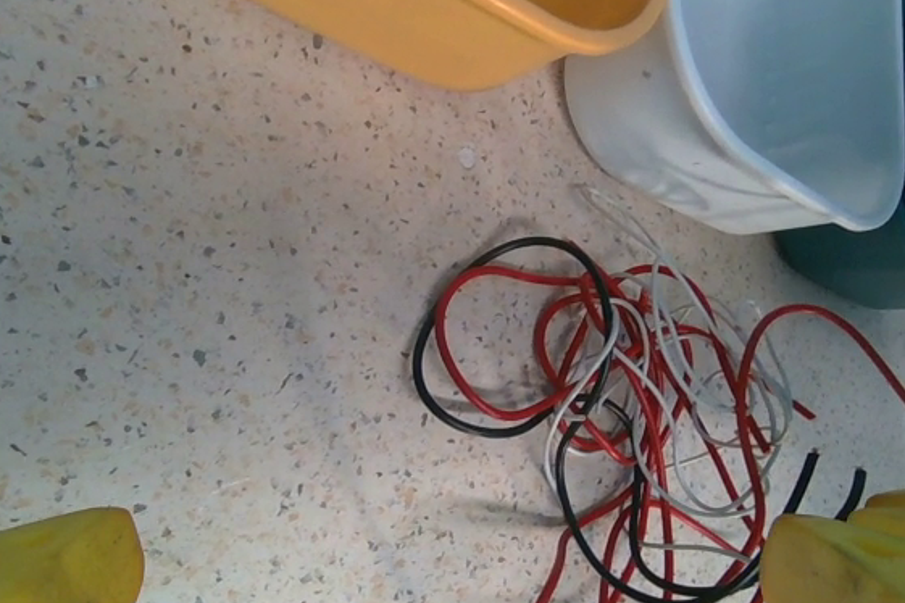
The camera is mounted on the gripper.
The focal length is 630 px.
Q1. Compute the distance from the fingertips to the dark teal bin at (897,265). A rough figure will do.
A1. 306 mm

Q2. Advance the TCP 180 mm along its approach direction: would it remain short of the white bin at (754,112)? (Y/N)
A2. Y

Q3. For the next grasp on the white bin at (754,112), shift left or shift right?
A3. right

Q4. I'm trying to aim at the orange bin at (463,10) — tell me the sideways and up/down shift. A rough figure will do.
A4. 3 mm to the right, 70 mm up

